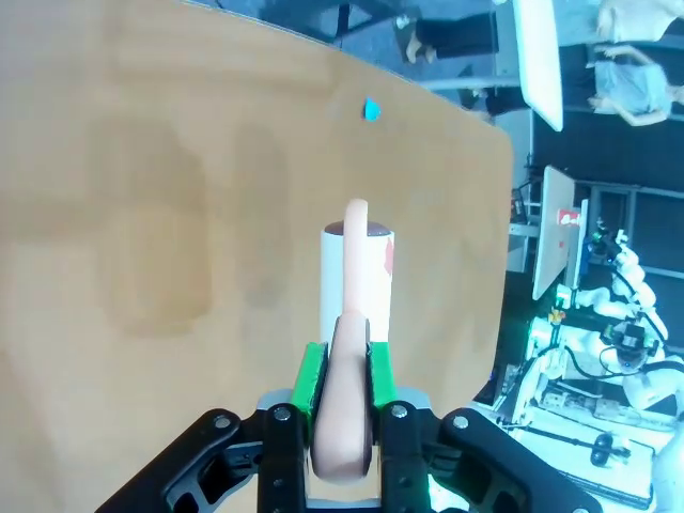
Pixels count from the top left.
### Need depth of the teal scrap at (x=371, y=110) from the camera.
0.382m.

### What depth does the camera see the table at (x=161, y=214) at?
0.233m.

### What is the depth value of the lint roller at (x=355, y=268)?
0.186m.

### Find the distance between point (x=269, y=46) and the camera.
0.274m.

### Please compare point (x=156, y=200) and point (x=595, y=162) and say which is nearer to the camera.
Point (x=156, y=200).

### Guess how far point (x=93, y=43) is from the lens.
0.172m.

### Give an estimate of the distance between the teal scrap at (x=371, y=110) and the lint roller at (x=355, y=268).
0.255m.

